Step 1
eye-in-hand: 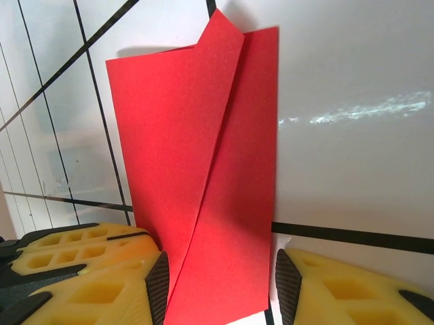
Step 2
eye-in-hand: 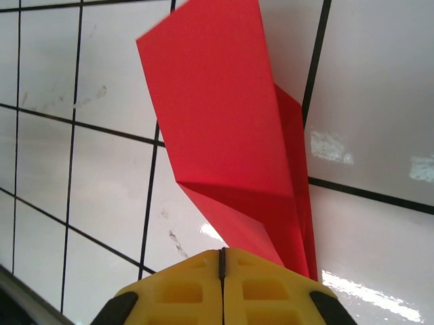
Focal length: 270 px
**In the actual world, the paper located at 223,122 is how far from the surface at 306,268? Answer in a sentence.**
From the paper located at 223,122 to the surface at 306,268 it is 0.084 meters.

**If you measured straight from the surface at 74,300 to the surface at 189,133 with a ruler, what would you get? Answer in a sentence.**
The vector from the surface at 74,300 to the surface at 189,133 has a length of 0.224 meters.

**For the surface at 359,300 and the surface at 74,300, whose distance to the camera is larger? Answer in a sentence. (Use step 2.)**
Comparing the surface at 359,300 with the surface at 74,300, the object at greater depth is the surface at 74,300.

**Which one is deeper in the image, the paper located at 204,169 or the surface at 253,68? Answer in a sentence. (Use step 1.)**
Between the surface at 253,68 and the paper located at 204,169, the greater distance from the camera belongs to the paper located at 204,169.

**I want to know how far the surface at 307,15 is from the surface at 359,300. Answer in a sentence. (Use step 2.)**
From the surface at 307,15 to the surface at 359,300 it is 0.151 meters.

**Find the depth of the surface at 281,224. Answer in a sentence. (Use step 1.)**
The surface at 281,224 is at a depth of 0.091 meters.

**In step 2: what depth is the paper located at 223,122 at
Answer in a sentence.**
From where the picture was taken, the paper located at 223,122 is about 0.137 meters away.

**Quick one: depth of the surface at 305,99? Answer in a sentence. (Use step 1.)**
From where the picture was taken, the surface at 305,99 is about 0.076 meters away.

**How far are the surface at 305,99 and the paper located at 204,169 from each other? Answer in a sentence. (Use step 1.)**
distance from the surface at 305,99 to the paper located at 204,169 is roughly 0.048 meters

